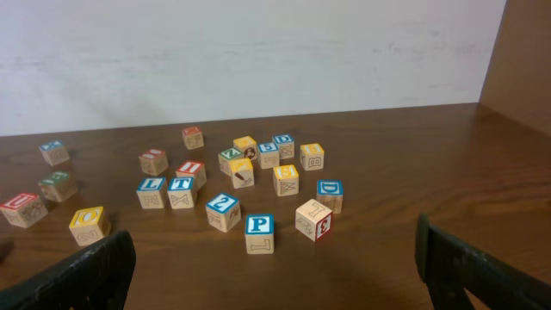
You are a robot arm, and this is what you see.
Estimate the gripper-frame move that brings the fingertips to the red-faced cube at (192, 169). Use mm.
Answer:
left by 116, down by 113 and forward by 280
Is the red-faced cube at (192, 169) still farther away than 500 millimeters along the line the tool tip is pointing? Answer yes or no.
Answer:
no
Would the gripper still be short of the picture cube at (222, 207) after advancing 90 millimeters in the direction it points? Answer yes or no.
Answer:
yes
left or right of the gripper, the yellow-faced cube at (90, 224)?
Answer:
left
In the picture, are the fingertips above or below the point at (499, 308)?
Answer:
above
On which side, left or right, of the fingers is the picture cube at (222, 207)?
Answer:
left
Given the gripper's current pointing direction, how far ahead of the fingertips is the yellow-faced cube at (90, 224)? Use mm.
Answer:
176
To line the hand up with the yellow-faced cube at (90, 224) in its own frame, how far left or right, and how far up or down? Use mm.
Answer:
left by 205 and down by 129
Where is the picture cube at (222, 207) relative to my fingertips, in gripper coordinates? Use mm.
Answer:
left by 60, down by 120 and forward by 198
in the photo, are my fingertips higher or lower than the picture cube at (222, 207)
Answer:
lower
